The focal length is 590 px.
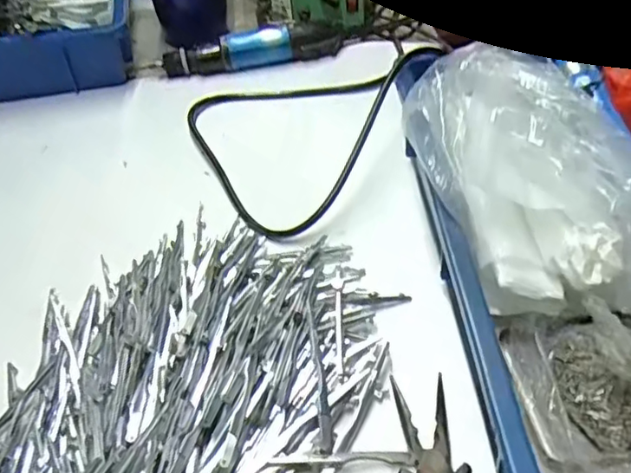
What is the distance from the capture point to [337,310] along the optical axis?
1.373ft

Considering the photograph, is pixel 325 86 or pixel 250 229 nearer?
pixel 250 229

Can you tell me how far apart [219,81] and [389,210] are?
0.28m

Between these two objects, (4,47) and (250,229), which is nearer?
(250,229)

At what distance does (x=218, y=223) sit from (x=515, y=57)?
10.61 inches

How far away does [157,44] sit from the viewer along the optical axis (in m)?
0.75

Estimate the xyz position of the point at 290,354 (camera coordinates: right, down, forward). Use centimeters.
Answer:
(-1.6, 7.9, 39.1)

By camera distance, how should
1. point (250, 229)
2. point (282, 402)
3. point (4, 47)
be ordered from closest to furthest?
1. point (282, 402)
2. point (250, 229)
3. point (4, 47)

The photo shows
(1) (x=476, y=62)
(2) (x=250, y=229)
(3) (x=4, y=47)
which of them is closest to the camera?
(1) (x=476, y=62)

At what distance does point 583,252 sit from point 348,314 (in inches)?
6.36

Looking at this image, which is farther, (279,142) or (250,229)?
(279,142)

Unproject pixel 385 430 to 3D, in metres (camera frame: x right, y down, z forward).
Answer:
(0.046, 0.127, 0.386)

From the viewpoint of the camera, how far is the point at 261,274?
45.0cm

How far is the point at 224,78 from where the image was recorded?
0.68 metres

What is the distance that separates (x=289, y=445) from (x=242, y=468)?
31mm

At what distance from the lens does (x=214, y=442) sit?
35.5 centimetres

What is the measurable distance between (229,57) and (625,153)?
0.44 m

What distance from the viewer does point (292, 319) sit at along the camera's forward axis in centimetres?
40.8

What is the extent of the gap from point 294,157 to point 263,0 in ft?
0.75

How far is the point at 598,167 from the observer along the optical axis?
36.5 centimetres

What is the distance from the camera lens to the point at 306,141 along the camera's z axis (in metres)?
0.64

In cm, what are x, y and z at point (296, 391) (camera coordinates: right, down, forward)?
(-1.2, 10.0, 37.8)

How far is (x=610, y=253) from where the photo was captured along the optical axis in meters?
0.36
